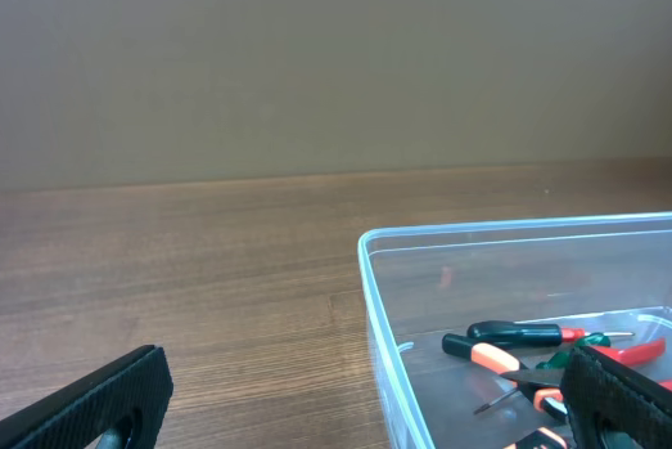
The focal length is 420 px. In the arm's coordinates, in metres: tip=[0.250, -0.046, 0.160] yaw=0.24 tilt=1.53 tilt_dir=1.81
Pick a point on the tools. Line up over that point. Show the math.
Tools: pixel (522, 333)
Where the gripper would land: below the image
Error right in the image ≈ 0.128 m
Error up in the image ≈ 0.179 m
Image right, in the arm's axes = (cos(yaw), sin(yaw)) = (cos(0.24), sin(0.24)) = (0.971, 0.238)
Image up, in the arm's axes = (-sin(yaw), cos(yaw)) = (-0.238, 0.971)
Move = error right × image right + error up × image up = 0.128 × (0.971, 0.238) + 0.179 × (-0.238, 0.971) = (0.082, 0.204) m
Goal = tip + move = (0.250, -0.046) + (0.082, 0.204) = (0.332, 0.158) m
Length of the move = √(0.082² + 0.204²) = 0.220 m
Lined up already (within 0.02 m)? 0.220 ≥ 0.02, so no
